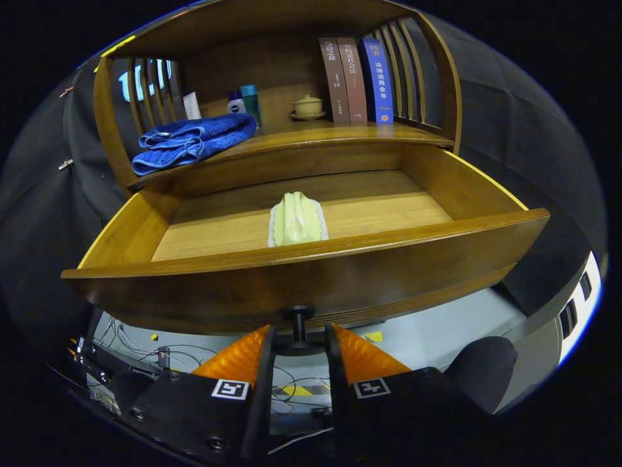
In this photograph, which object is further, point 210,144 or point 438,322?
point 438,322

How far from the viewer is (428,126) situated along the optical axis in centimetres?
28.9

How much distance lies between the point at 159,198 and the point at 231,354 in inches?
13.87

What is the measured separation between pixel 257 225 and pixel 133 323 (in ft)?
0.74

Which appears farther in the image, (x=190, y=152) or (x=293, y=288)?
(x=190, y=152)

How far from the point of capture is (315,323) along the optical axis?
0.445ft

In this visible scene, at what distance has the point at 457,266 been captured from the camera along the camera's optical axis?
0.400 ft

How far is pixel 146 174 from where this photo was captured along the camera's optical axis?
0.26 m

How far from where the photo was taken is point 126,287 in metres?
0.11

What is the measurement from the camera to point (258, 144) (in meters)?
0.26

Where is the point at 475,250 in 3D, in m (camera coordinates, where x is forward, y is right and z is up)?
(0.113, 0.114, -0.011)

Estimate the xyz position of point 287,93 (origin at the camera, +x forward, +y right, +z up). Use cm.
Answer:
(44.6, -5.5, 43.0)

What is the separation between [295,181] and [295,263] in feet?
1.05

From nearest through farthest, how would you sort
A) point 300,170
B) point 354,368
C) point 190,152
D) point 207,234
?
point 354,368 → point 190,152 → point 207,234 → point 300,170

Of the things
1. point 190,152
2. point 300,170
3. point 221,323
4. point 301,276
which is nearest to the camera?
point 301,276

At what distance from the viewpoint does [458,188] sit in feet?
0.81

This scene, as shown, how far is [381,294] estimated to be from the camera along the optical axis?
12.9 centimetres

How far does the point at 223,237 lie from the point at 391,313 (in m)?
0.25

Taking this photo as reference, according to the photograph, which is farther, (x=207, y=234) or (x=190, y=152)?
(x=207, y=234)

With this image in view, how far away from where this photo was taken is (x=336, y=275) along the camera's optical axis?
0.11m

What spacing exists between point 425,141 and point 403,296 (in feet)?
0.83

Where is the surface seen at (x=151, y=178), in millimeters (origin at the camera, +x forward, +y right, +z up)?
(244, -240, 101)

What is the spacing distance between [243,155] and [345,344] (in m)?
0.26
